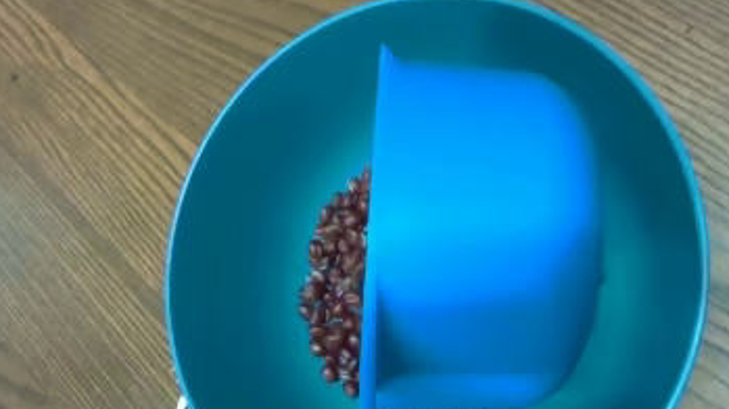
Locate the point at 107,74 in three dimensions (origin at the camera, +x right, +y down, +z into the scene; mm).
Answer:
(-149, -75, 404)

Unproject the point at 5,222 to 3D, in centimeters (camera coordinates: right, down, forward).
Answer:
(-21.7, 1.1, 41.6)

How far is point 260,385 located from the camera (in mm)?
244

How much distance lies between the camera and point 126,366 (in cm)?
35.7

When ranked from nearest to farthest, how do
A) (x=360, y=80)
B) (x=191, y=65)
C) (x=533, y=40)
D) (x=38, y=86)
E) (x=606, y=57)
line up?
(x=606, y=57), (x=533, y=40), (x=360, y=80), (x=191, y=65), (x=38, y=86)

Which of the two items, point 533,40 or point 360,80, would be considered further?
point 360,80

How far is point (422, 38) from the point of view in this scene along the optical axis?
0.226 m

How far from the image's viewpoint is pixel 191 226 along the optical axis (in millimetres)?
236

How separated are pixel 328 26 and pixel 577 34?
0.078m

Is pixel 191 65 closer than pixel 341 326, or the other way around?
pixel 341 326

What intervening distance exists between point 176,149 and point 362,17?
0.185 meters

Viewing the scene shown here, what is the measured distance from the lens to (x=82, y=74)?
413 millimetres

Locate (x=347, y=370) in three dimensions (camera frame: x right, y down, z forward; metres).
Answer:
(-0.006, 0.064, 0.255)

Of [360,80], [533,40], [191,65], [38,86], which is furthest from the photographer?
[38,86]

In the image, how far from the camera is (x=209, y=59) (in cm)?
37.6

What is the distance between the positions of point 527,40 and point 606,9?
107 millimetres

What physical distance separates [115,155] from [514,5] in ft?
0.881

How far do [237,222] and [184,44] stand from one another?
0.171 m

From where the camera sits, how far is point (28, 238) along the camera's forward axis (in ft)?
1.330

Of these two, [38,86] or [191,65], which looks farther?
[38,86]

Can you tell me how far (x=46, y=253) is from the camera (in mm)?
397

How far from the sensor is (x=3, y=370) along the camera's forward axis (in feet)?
1.291

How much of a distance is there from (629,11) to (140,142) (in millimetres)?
258
